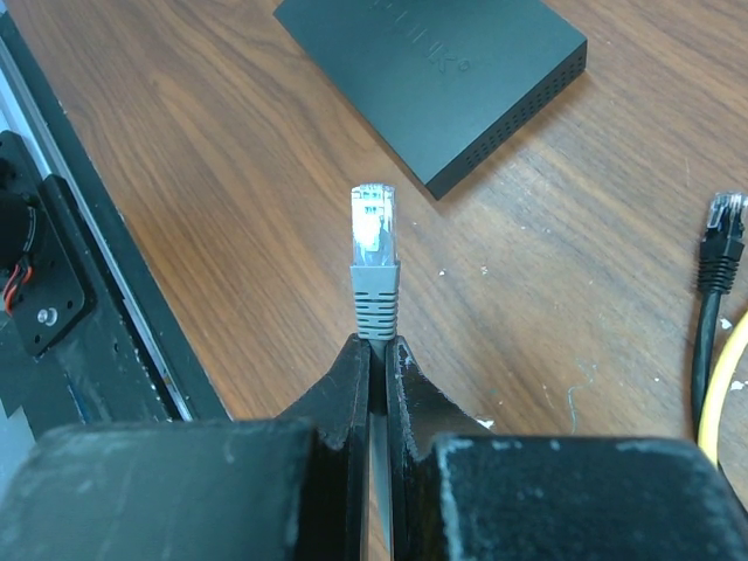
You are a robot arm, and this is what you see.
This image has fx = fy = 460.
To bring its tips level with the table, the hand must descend nine centimetres.
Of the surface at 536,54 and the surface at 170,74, the surface at 170,74 is lower.
